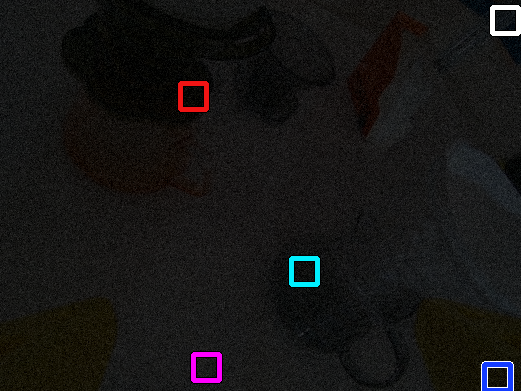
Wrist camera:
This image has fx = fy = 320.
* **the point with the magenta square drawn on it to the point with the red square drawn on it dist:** 20.1 cm
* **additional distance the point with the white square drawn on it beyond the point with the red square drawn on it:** 50.3 cm
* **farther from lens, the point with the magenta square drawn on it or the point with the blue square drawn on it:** the point with the magenta square drawn on it
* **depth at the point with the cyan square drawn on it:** 26.5 cm
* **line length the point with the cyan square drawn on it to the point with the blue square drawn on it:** 20.4 cm
